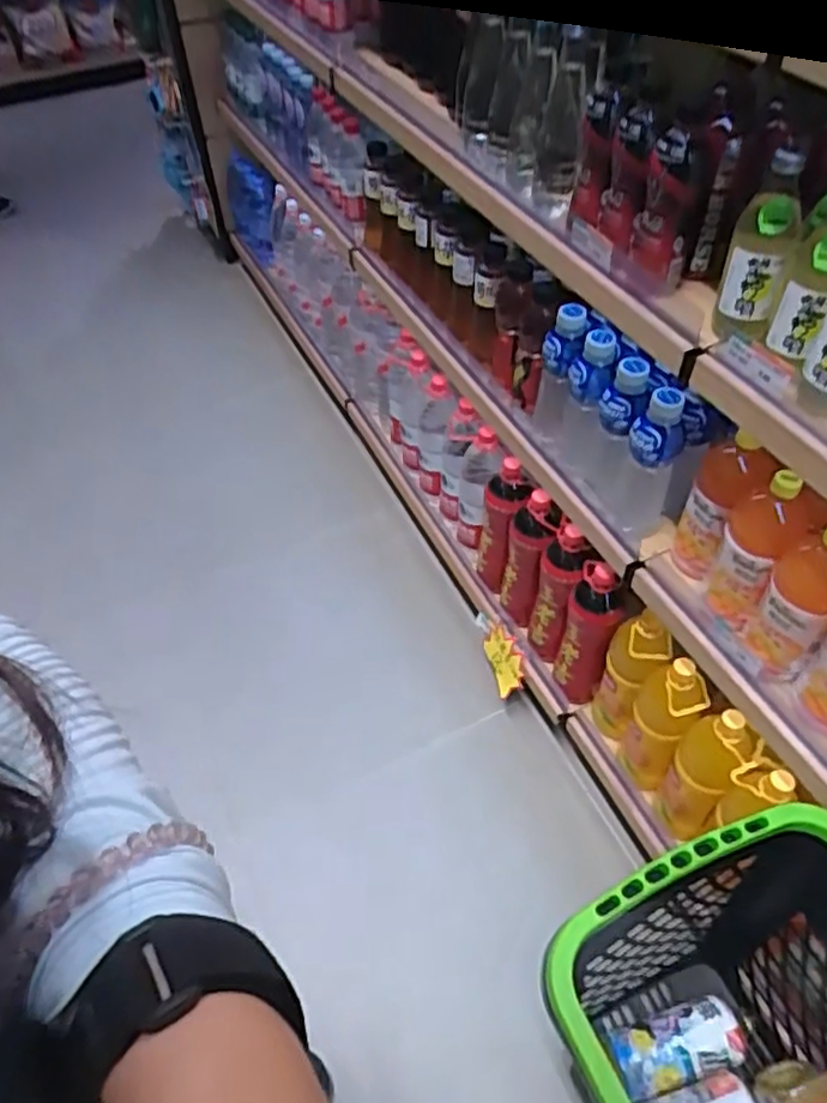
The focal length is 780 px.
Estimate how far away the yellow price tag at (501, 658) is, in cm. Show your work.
Edge pixels: (493, 624), (516, 692)
Actual size ≈ 13.7 cm
Apparent size = √((516 − 493)² + (692 − 624)²) = 72 px
Depth = focal length × actual size / apparent size = 780 × 13.7 / 72 = 148.4 cm
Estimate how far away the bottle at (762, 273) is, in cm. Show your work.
Edge pixels: (774, 191), (726, 337)
Actual size ≈ 14.8 cm
Apparent size = √((774 − 726)² + (337 − 191)²) = 154 px
Depth = focal length × actual size / apparent size = 780 × 14.8 / 154 = 75.0 cm
